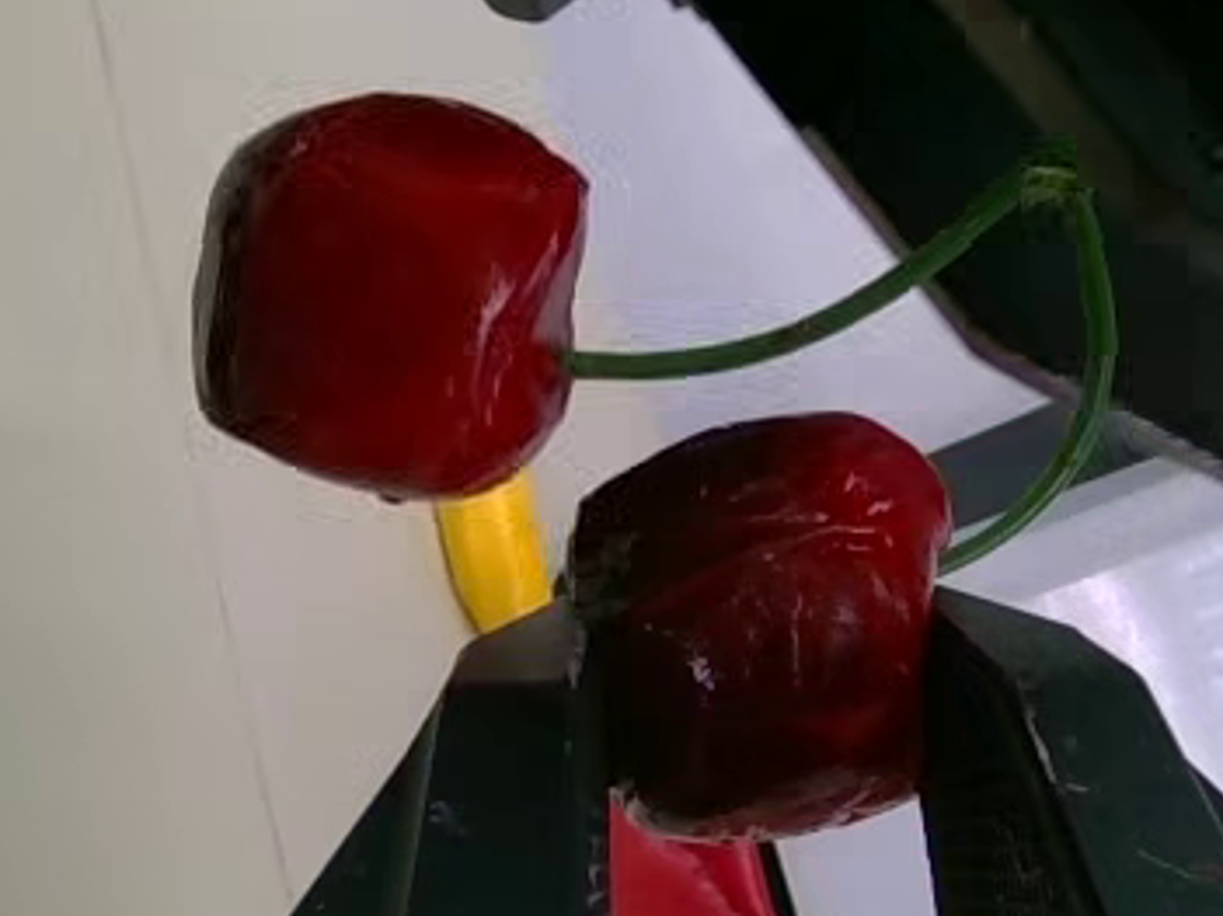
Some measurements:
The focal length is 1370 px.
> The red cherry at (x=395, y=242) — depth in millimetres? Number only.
94
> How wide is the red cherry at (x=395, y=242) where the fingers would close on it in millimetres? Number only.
26
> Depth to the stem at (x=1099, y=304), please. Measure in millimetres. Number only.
100
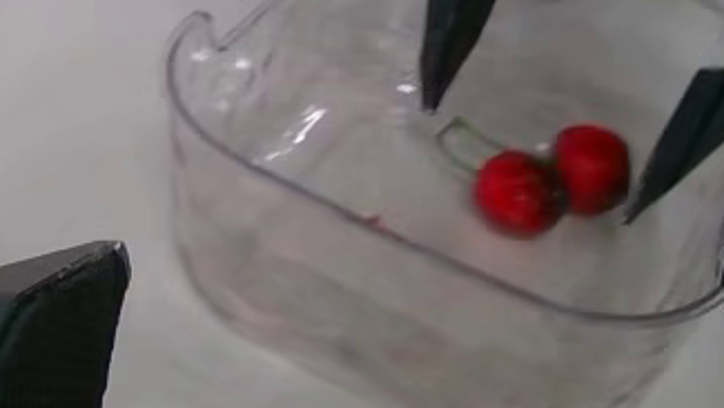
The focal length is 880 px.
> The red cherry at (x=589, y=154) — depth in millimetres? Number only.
296
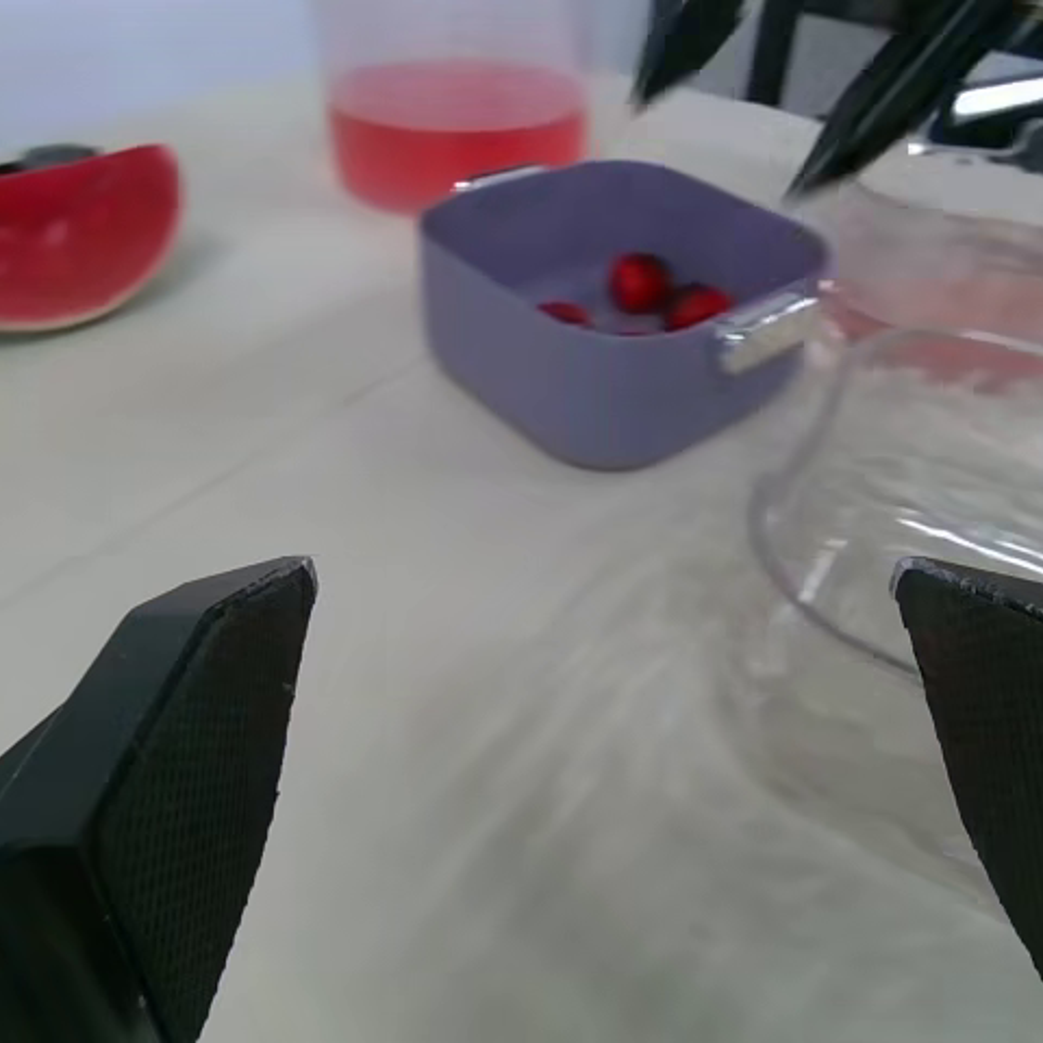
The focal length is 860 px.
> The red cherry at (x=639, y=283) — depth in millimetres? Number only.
404
